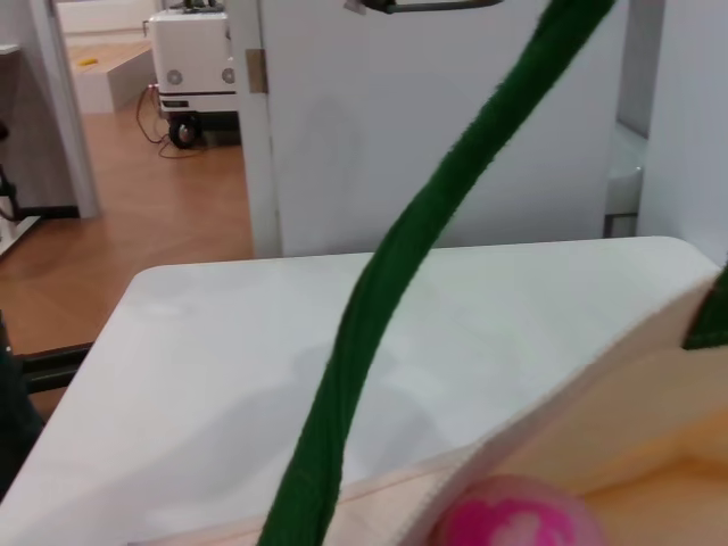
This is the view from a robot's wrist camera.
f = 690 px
From where the picture was taken, the spot at pixel column 213, row 21 is about 279 centimetres away.
Of the spot at pixel column 648, row 133 and the spot at pixel column 486, row 337, the one nearer the lens is the spot at pixel column 486, row 337.
The vector from the spot at pixel column 648, row 133 to the spot at pixel column 147, row 256 has a length of 176 centimetres.
In this image, the depth of the spot at pixel column 484, row 192 is roughly 71 centimetres.
The estimated depth of the spot at pixel column 406, row 365 from the camera is 51 centimetres.
Of the spot at pixel column 147, row 256 and the spot at pixel column 223, row 123, the camera is farther from the spot at pixel column 223, row 123.
The distance from the spot at pixel column 406, row 365 to the spot at pixel column 223, row 123 is 275 centimetres.
